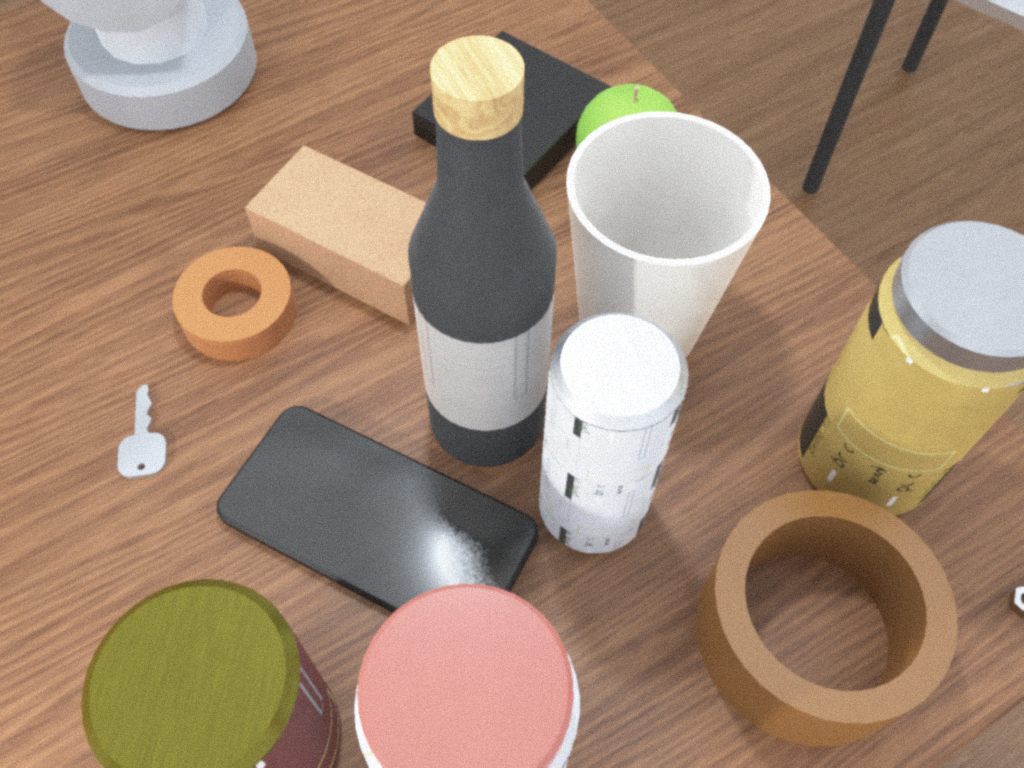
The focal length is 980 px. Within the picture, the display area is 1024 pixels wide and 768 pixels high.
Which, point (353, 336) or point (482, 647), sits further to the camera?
point (353, 336)

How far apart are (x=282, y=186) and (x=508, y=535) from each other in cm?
23.3

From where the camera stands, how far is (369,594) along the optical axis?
0.454 m

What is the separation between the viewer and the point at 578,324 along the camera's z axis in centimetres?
38.2

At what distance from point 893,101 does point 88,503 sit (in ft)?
5.544

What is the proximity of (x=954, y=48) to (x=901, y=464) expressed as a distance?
171.9 centimetres

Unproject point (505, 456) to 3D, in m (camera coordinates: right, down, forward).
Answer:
(-0.003, 0.036, 0.489)

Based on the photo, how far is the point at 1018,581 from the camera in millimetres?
468

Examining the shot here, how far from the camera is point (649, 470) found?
401 millimetres

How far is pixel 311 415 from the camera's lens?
50.1 centimetres

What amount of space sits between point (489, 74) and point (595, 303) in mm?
183

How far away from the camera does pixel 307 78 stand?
639mm

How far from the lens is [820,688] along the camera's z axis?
0.394m

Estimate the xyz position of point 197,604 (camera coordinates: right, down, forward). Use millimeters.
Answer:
(-111, 78, 346)

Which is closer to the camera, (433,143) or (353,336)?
(353,336)

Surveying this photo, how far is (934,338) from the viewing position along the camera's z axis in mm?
365

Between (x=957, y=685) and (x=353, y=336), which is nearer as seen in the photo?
(x=957, y=685)

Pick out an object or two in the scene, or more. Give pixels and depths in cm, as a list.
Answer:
- cup (662, 214): 51.2 cm
- box (340, 229): 52.6 cm
